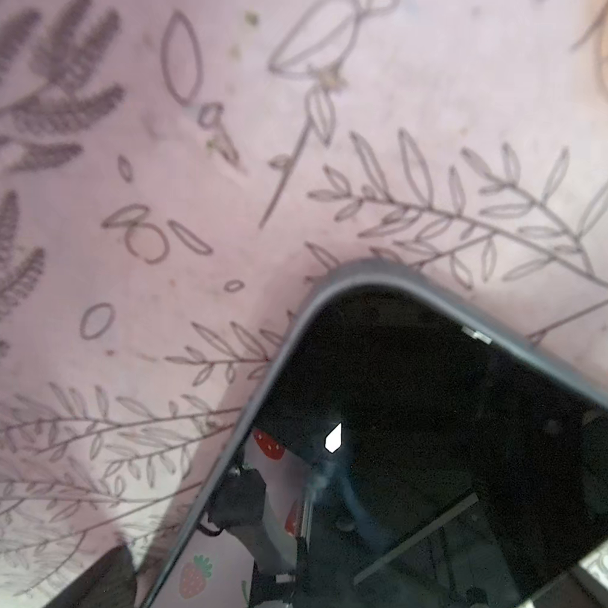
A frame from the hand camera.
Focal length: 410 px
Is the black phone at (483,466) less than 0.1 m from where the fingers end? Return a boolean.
True

